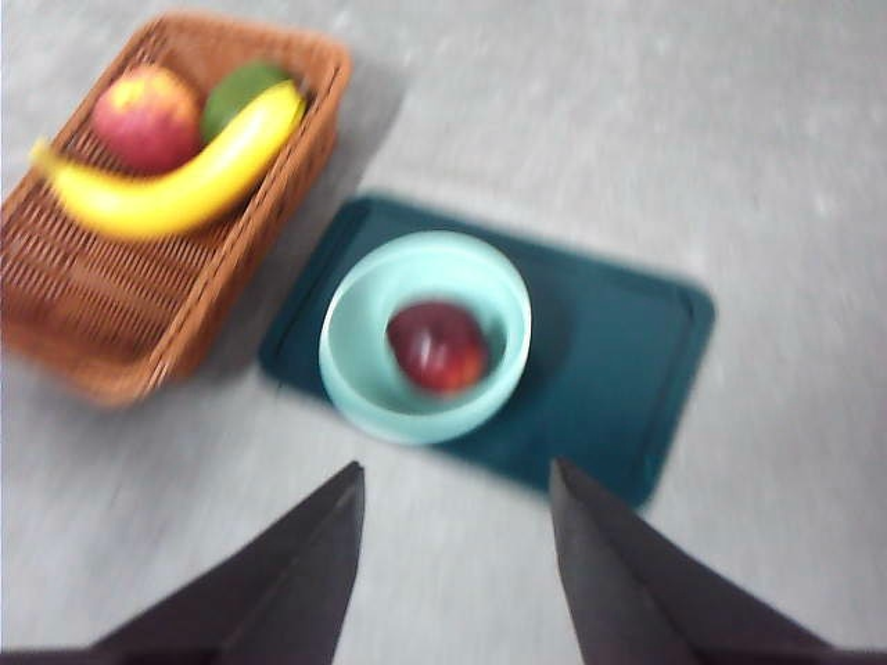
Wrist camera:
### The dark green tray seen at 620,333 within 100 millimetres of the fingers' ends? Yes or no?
no

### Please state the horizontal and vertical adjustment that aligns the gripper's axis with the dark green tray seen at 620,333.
right: 103 millimetres / down: 70 millimetres

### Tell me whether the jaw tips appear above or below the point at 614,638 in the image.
above

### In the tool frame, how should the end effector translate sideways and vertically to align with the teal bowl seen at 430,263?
left: 15 millimetres / down: 27 millimetres

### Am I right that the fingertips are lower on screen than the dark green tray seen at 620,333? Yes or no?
yes

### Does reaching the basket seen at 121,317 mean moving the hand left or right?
left

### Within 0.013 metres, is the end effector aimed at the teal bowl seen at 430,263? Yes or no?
no

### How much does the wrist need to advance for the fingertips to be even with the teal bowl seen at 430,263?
approx. 263 millimetres

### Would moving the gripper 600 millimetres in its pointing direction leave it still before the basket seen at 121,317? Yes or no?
no

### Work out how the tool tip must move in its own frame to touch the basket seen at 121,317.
left: 239 millimetres / down: 83 millimetres / forward: 320 millimetres

